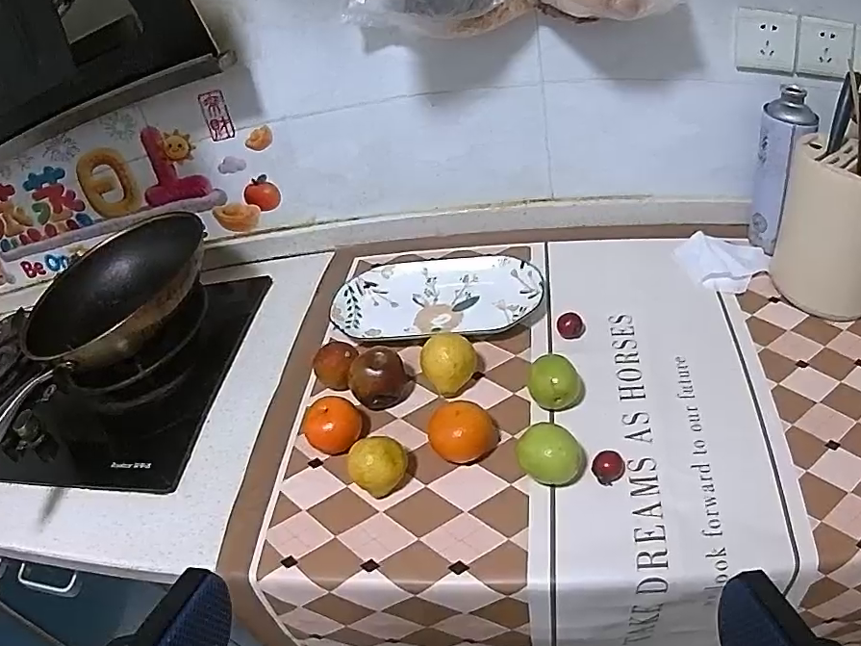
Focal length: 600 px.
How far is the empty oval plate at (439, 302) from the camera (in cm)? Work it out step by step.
Actual span ~ 27.7 cm
Opposite edges: (332, 302), (543, 291)
Span in the image = sqrt((543 - 332)**2 + (302 - 291)**2) = 211 px
Distance from the camera = focal length * actual span / span in the image = 600 * 27.7 / 211 = 78.8 cm
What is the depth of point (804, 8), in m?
0.558
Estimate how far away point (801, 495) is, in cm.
50.6
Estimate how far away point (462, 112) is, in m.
0.740
